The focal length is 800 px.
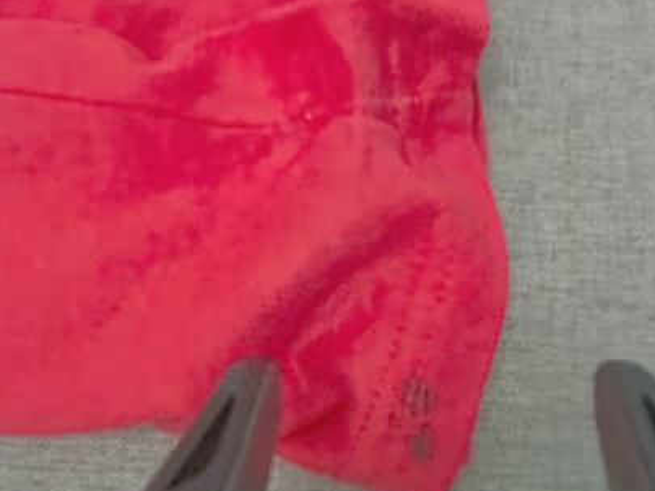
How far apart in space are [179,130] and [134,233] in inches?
0.80

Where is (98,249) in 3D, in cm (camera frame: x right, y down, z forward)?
(-4.0, 0.1, 14.8)

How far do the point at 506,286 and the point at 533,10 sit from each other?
0.215 feet

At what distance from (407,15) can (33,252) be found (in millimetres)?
79

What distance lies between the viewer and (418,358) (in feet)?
0.43

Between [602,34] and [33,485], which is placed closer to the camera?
[33,485]

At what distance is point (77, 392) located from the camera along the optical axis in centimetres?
14.3

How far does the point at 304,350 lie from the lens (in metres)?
0.13

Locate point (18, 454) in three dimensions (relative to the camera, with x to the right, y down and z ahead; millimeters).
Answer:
(-54, 37, 145)

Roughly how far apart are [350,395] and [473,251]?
3.2 cm

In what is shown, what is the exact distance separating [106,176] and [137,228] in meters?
0.01

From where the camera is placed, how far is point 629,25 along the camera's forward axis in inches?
6.54

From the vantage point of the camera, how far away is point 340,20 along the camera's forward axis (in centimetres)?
14.7

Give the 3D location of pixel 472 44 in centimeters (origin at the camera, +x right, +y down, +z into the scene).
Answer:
(2.7, -3.7, 15.2)

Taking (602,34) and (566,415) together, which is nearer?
(566,415)

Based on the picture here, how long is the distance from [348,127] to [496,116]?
35 millimetres

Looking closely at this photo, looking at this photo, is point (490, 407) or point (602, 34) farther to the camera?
point (602, 34)

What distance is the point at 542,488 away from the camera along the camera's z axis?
13.9 centimetres

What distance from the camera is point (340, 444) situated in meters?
0.13

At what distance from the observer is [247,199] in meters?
0.15

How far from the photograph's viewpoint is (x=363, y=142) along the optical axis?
0.460 feet
